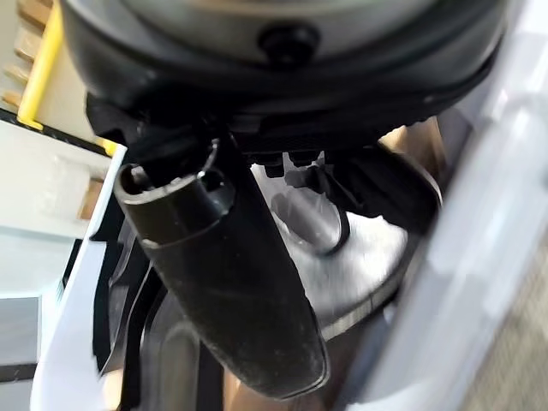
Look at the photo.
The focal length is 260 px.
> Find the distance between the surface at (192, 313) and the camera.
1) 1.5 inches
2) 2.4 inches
2)
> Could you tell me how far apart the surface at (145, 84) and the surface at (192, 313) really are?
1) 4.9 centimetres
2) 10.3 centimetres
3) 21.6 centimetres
1)
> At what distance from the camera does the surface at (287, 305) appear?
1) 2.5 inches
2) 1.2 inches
1)
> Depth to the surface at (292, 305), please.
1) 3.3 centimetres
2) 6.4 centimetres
2)
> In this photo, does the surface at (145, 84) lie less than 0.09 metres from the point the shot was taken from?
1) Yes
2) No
1)
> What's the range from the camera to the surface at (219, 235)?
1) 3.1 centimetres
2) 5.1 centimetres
2)
